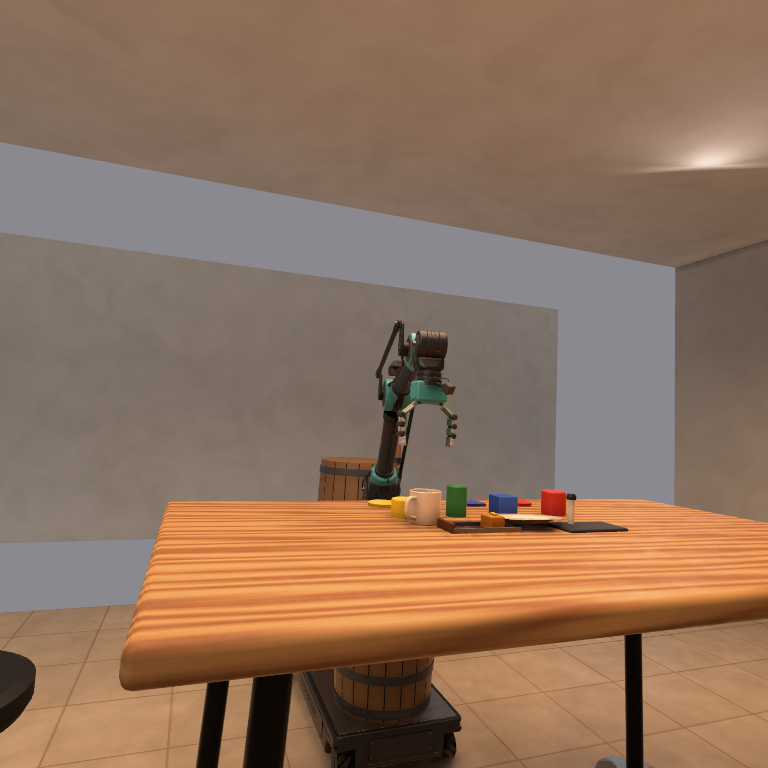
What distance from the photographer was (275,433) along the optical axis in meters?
5.494

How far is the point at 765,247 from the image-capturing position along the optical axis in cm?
404.8

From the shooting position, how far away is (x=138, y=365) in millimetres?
5092

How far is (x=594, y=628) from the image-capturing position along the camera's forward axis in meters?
0.746

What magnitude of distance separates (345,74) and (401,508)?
6.425 ft

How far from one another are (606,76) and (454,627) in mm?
2443

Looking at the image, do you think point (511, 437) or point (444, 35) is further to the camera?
point (511, 437)

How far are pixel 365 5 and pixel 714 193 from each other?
2.541m

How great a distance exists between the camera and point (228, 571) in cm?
83.5

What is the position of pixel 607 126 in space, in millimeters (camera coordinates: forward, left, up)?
(2647, -1114, 1284)

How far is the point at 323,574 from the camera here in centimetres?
84.2

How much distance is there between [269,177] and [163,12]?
4.449ft

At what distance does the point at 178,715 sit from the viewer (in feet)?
6.929

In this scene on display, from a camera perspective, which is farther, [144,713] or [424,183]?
[424,183]

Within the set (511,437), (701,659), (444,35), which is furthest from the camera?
(511,437)

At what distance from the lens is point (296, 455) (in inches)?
218.70

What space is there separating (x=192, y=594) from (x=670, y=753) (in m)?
2.167

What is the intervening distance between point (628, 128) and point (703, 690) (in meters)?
2.753

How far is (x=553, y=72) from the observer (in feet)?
7.439

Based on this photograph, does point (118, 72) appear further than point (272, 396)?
No

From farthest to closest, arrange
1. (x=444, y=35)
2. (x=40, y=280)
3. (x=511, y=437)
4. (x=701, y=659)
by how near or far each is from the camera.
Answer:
(x=511, y=437), (x=40, y=280), (x=701, y=659), (x=444, y=35)

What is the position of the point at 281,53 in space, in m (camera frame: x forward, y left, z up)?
(2.226, 0.430, 1.386)

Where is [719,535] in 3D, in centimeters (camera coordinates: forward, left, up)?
(134.1, -84.7, -38.3)
